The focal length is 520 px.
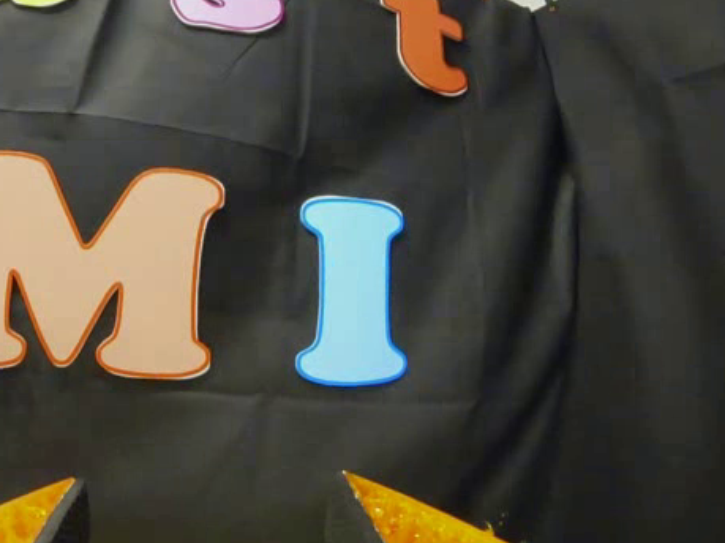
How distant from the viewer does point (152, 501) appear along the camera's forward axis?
542mm

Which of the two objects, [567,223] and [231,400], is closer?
[231,400]

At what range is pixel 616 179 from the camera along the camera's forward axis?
0.894 m

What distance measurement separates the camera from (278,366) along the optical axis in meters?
0.617

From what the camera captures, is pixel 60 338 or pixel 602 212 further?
pixel 602 212

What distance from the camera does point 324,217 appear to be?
0.675m

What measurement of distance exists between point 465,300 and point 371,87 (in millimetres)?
403

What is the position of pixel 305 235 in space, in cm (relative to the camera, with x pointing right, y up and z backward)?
(-7.4, 5.3, -66.5)

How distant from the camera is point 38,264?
1.587 ft

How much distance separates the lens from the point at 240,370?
59.1 centimetres

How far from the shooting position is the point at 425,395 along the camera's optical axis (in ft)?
2.378

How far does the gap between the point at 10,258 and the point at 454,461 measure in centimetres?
72.1

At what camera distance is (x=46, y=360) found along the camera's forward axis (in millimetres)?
488

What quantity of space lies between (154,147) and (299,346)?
34.0 cm

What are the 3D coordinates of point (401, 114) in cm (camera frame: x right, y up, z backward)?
(7.6, 28.3, -78.6)

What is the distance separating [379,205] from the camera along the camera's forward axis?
2.374 ft

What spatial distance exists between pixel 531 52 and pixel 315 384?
0.919m

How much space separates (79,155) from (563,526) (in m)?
1.078

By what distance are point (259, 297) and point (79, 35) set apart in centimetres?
47.3

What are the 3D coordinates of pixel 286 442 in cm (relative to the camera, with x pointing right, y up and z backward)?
(-8.7, -25.0, -61.2)

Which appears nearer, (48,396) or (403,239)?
(48,396)
